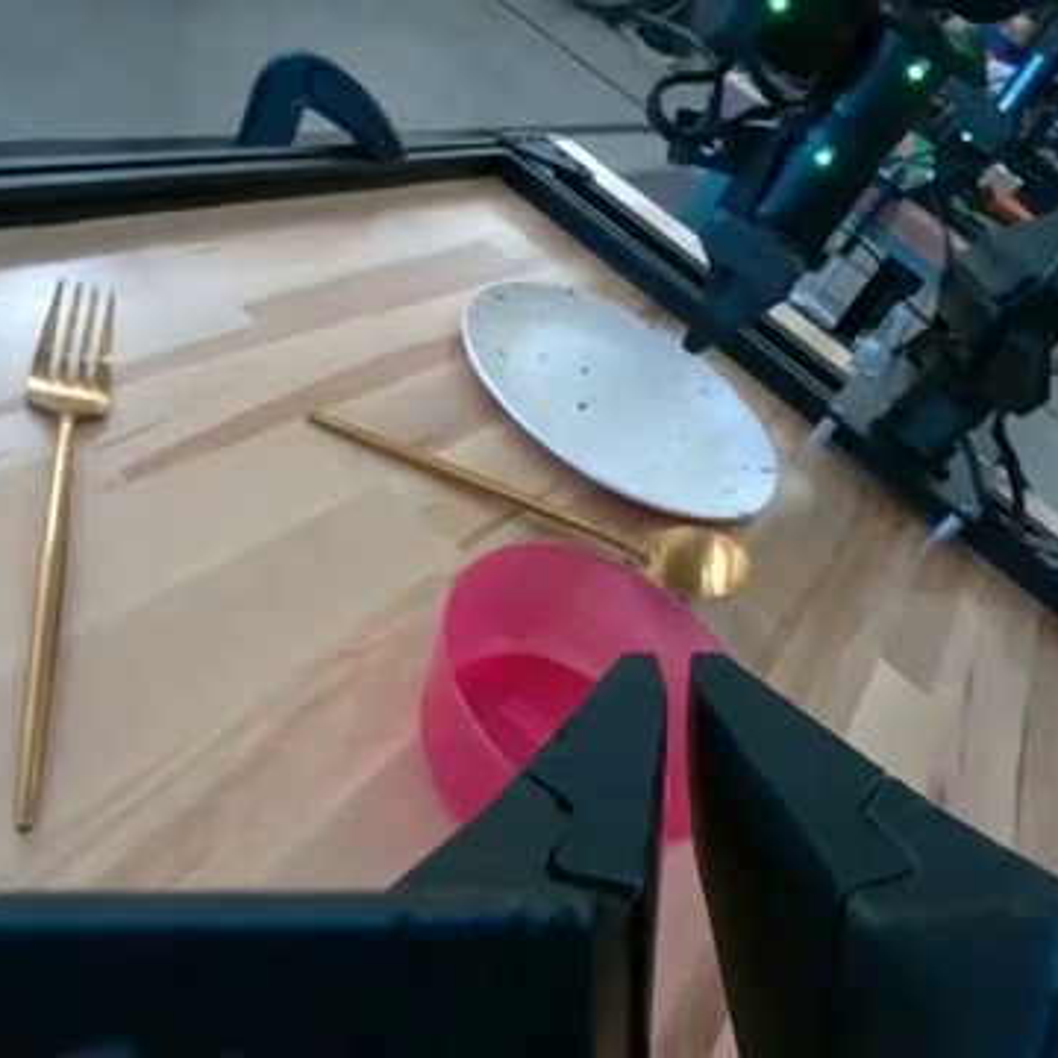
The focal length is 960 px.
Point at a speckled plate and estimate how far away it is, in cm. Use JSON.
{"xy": [633, 409], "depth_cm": 56.7}
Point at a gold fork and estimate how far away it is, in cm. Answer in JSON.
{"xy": [72, 371], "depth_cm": 36.0}
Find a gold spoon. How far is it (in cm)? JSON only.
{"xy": [692, 556], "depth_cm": 46.2}
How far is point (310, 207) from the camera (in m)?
0.551
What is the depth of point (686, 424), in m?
0.585
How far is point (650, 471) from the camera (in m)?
0.520
